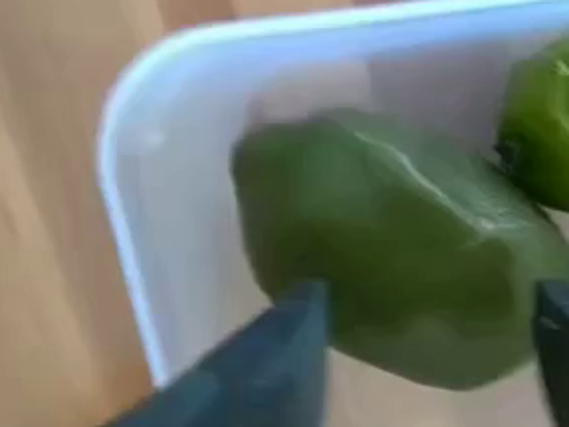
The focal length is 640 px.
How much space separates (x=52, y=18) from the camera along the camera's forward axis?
15.8 centimetres

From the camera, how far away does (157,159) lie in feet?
0.527

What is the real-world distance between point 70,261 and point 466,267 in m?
0.108

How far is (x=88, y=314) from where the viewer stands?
0.175 m

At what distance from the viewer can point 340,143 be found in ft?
0.356

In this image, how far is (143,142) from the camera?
0.524ft

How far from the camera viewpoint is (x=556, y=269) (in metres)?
0.106

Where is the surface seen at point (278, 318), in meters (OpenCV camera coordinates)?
(0.000, 0.014, 0.087)

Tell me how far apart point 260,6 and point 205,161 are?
0.127ft

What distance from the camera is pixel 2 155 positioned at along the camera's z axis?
167 millimetres

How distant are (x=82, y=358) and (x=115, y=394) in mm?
13

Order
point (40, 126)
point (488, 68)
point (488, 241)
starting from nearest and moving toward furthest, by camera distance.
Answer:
point (488, 241) < point (488, 68) < point (40, 126)

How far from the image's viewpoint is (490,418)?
170 mm

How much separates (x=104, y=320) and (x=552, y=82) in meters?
0.125

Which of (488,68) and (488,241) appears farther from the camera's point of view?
(488,68)

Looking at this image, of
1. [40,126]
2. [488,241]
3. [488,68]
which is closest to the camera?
[488,241]

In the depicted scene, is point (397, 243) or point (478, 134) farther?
point (478, 134)

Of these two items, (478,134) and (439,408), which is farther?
(439,408)

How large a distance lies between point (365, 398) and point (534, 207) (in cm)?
8.3

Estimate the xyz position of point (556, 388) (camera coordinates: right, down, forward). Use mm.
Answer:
(40, 26, 90)

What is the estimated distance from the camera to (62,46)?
0.523 ft

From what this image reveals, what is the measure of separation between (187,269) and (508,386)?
90mm

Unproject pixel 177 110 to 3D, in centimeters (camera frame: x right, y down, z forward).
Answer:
(-2.4, -2.4, 15.7)
